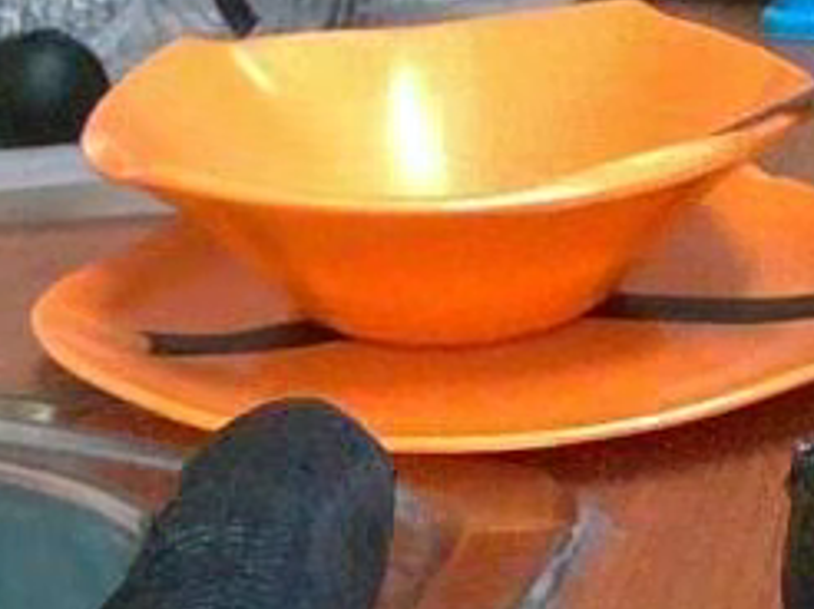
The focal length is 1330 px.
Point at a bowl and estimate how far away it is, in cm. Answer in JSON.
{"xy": [507, 130], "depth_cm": 43.4}
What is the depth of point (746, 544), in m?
0.269
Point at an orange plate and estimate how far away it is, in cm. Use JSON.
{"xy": [759, 239], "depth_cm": 39.6}
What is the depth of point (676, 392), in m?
0.308
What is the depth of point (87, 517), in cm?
30.0
